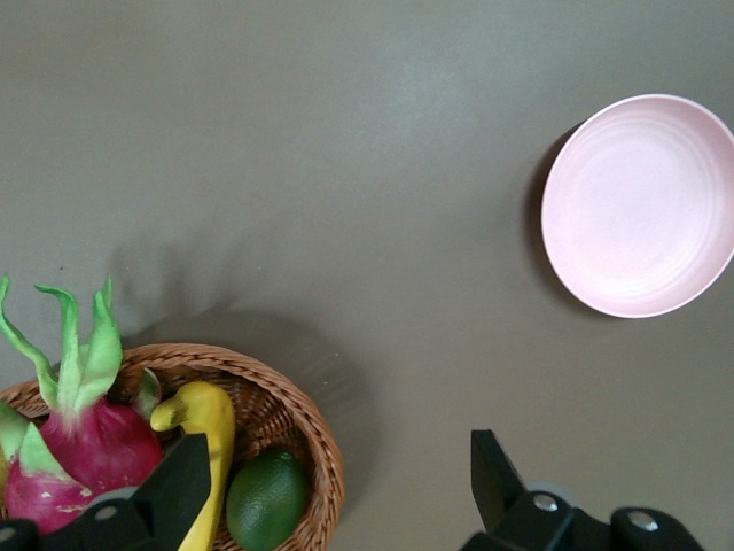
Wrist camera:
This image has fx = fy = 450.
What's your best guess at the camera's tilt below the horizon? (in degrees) 80
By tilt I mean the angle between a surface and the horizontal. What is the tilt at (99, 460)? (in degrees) 43
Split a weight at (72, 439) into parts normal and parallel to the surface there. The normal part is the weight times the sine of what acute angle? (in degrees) 63
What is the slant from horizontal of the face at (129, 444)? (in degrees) 70
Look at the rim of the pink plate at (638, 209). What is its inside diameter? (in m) 0.19
